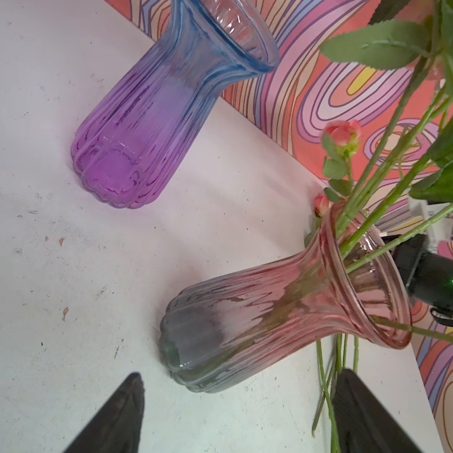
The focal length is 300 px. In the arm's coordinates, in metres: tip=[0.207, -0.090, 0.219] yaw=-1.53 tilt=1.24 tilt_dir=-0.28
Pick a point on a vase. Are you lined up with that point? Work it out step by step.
Vase: pixel (215, 48)
Going straight down, the gripper lands at: (34, 435)
Offset right in the picture ≈ -0.016 m, ignoring height (the point only appears right of the landing spot because of the viewpoint)
Offset up in the picture ≈ 0.194 m
Picture right, in the arm's axes = (cos(yaw), sin(yaw)) = (cos(-1.53), sin(-1.53)) = (0.041, -0.999)
Picture up, in the arm's axes = (-sin(yaw), cos(yaw)) = (0.999, 0.041)
Move = offset right × picture right + offset up × picture up = -0.016 × (0.041, -0.999) + 0.194 × (0.999, 0.041) = (0.193, 0.024) m
Goal = tip + move = (0.207, -0.090) + (0.193, 0.024) = (0.400, -0.066) m
Distance to move = √(0.193² + 0.024²) = 0.194 m
Lined up (within 0.02 m)? 0.194 ≥ 0.02, so no
